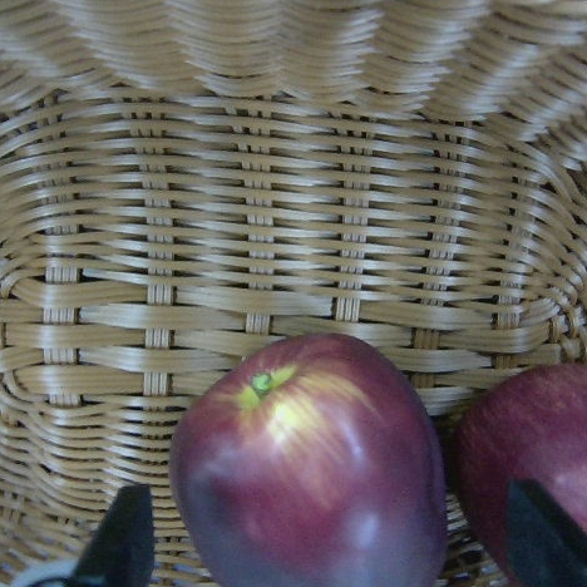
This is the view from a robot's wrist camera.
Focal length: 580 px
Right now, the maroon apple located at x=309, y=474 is 18 millimetres from the gripper tips.
